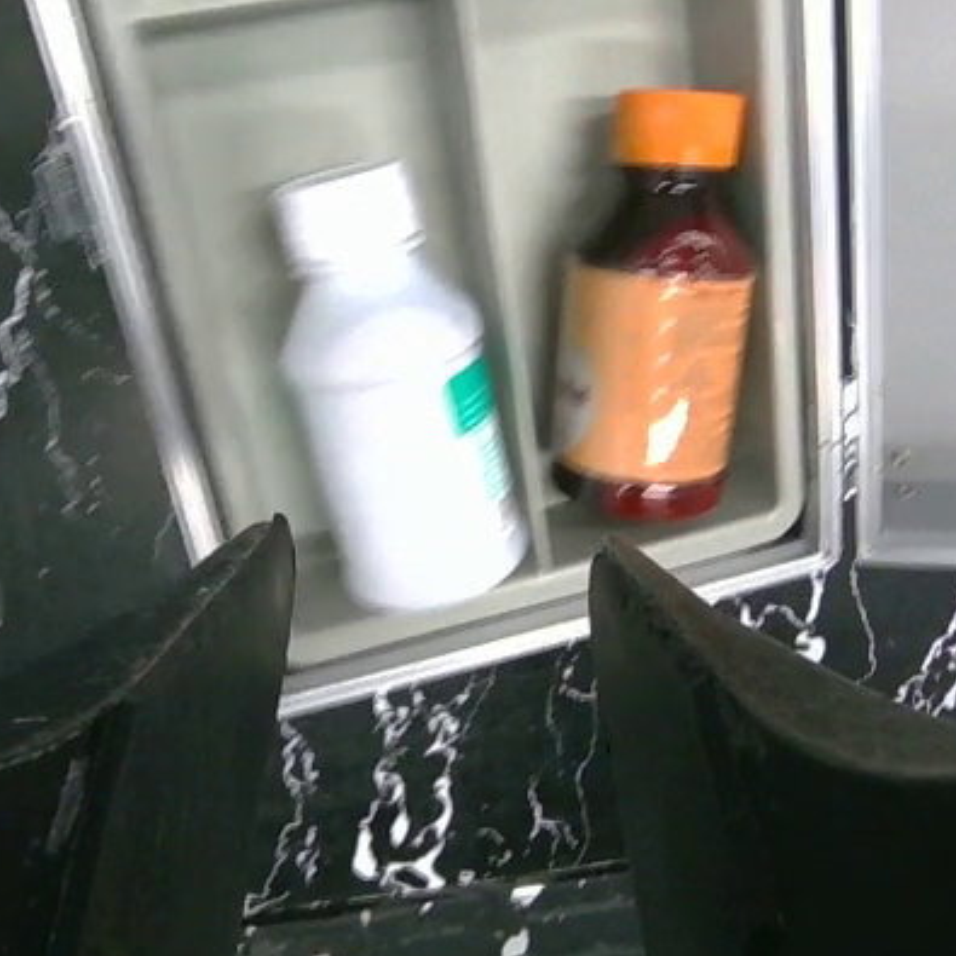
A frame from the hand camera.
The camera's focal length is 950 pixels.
Q: Looking at this photo, what's the depth of the orange cap?
(A) 10.4 cm (B) 20.8 cm (C) 41.5 cm (D) 83.0 cm
A: B
Q: Could you tell me how far to the left or right the orange cap is from the fingers?
(A) 4.9 cm left (B) 4.9 cm right
A: B
Q: Are the gripper fingertips closer than 11 cm to the white bottle at (386, 373)?
(A) Yes (B) No
A: A
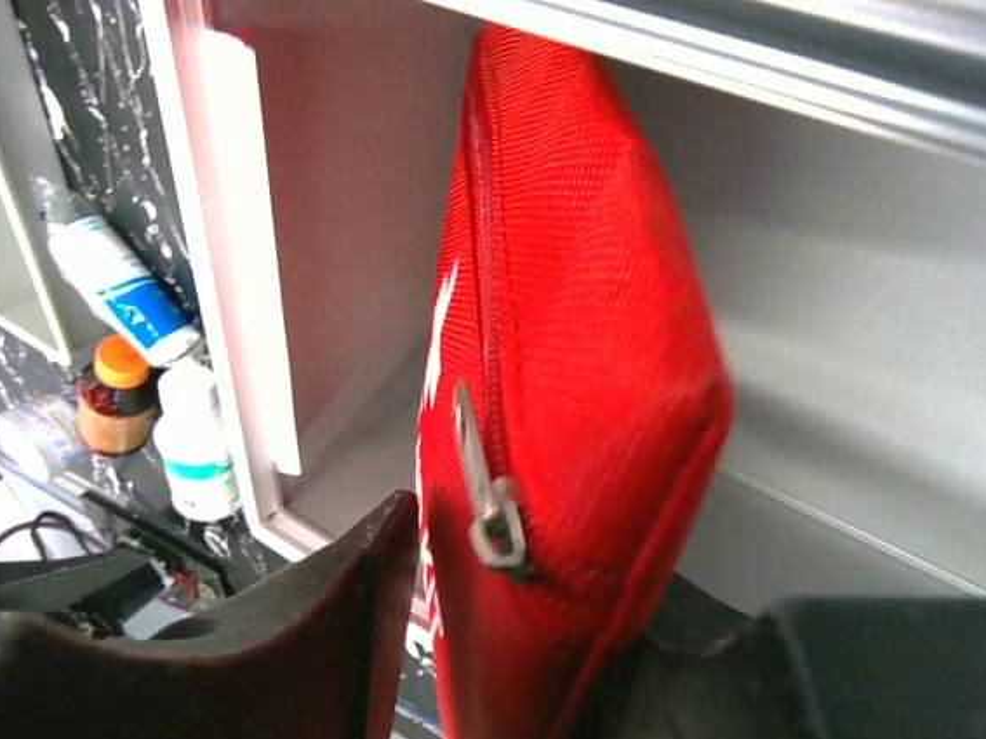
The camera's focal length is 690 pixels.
Q: Looking at this photo, what's the depth of the white bottle at (190, 435)?
(A) 79.9 cm (B) 343.0 cm (C) 165.6 cm (D) 38.6 cm
A: D
Q: Could you tell me how far to the left or right the orange cap at (120, 366) is from the fingers?
(A) 22.3 cm left (B) 22.3 cm right
A: A
